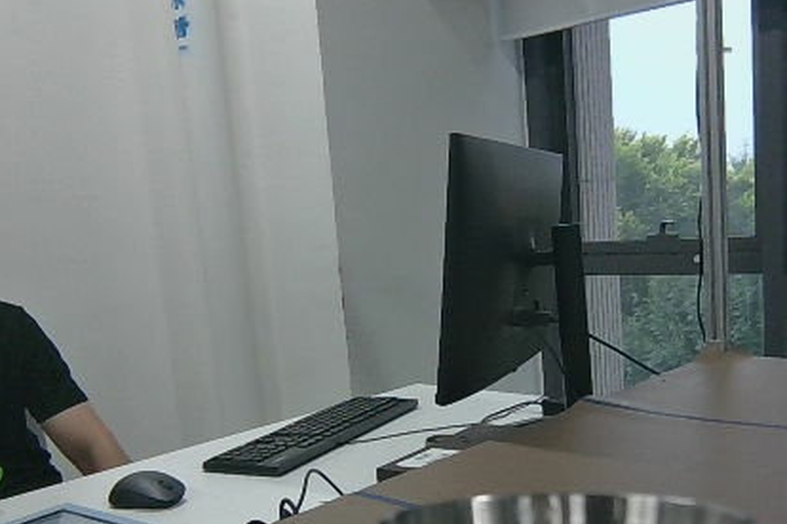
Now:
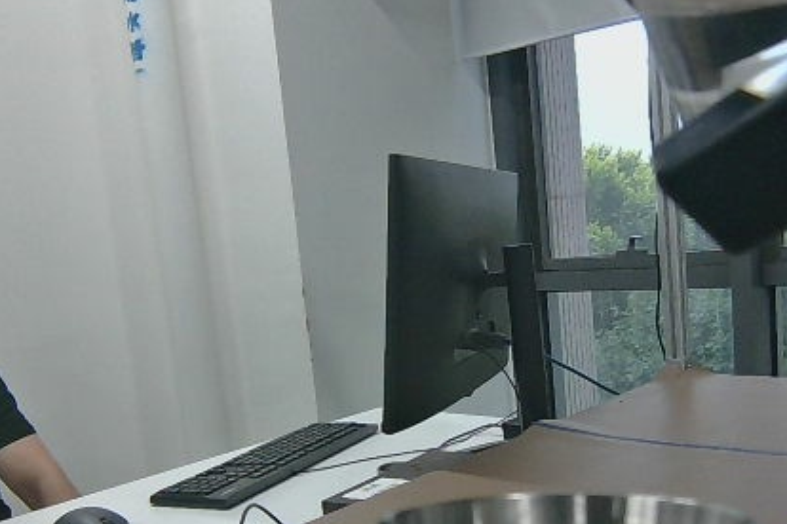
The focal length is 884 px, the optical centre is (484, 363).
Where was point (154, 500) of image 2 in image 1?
[207, 466]
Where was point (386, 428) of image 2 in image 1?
[440, 399]
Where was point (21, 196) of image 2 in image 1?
[65, 170]
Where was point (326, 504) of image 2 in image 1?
[380, 471]
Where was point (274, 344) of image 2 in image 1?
[310, 320]
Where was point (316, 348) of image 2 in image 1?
[351, 325]
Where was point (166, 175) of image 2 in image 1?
[206, 152]
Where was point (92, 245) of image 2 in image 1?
[132, 220]
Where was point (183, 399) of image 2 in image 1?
[219, 373]
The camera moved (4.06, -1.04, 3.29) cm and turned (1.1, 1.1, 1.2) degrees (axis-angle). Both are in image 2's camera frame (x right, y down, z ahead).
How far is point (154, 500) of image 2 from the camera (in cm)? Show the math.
Same point in image 1: (207, 466)
Lens distortion: small
With the camera's turn undone = (207, 466) rotated by (-1.1, -1.1, -1.2) degrees = (190, 490)
Shift in x = 190 − 154 = 36 px
Pixels from centre = 190 − 484 = -294 px
Depth = (focal length × move right − pixels from centre × move ahead) ÷ shift = (884 × 4.06 − (-294) × 3.29) ÷ 36 = (3589.04 − (-967.26)) ÷ 36 = 4556.3 ÷ 36 = 126.6 cm
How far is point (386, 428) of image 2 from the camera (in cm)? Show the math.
Same point in image 1: (440, 399)
Lens distortion: small
With the camera's turn undone = (440, 399) rotated by (-1.1, -1.1, -1.2) degrees = (424, 417)
Shift in x = 424 − 386 = 38 px
Pixels from centre = 424 − 484 = -60 px
Depth = (focal length × move right − pixels from centre × move ahead) ÷ shift = (884 × 4.06 − (-60) × 3.29) ÷ 38 = (3589.04 − (-197.4)) ÷ 38 = 3786.44 ÷ 38 = 99.6 cm
